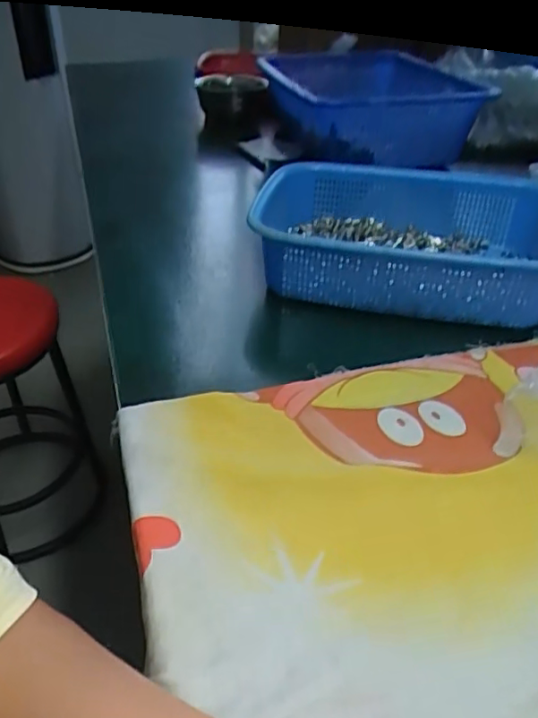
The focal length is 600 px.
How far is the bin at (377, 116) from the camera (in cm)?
79.4
